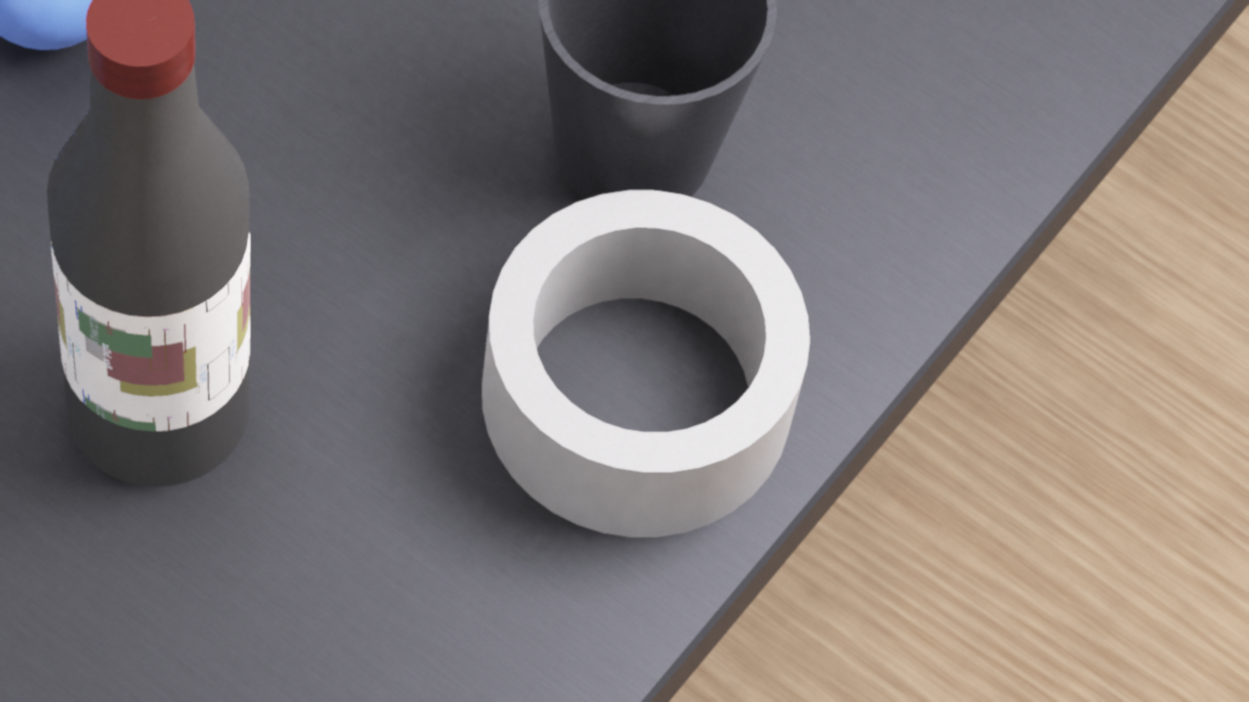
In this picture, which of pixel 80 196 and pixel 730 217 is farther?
pixel 730 217

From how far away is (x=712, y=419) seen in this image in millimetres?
1224

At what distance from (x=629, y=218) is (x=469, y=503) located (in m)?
0.107

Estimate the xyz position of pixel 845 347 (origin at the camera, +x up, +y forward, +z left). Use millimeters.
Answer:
(1, 1295, -75)

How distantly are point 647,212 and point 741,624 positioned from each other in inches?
30.82

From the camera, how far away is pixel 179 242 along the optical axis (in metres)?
1.121

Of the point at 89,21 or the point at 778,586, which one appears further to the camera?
the point at 778,586

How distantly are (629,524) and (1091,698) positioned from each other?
81.4 centimetres

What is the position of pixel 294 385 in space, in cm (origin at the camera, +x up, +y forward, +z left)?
(-1.2, 127.1, 11.0)

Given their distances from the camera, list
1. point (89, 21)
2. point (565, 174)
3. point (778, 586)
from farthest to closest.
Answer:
point (778, 586) > point (565, 174) > point (89, 21)

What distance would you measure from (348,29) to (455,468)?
17.5 centimetres

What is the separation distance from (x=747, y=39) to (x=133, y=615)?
10.93 inches

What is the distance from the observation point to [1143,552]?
2.056m

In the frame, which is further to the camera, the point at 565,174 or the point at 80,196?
the point at 565,174

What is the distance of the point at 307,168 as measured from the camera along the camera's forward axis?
1.311 m

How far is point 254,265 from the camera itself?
1291 mm

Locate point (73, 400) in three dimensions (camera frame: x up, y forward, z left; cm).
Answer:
(-1.6, 122.5, 17.6)

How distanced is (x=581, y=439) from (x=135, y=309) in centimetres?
15.6

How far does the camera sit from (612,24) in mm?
1306

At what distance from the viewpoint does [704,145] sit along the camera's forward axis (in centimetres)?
127.2

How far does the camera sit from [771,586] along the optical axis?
2028 millimetres

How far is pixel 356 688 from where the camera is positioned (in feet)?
4.005

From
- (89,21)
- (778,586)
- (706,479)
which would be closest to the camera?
(89,21)
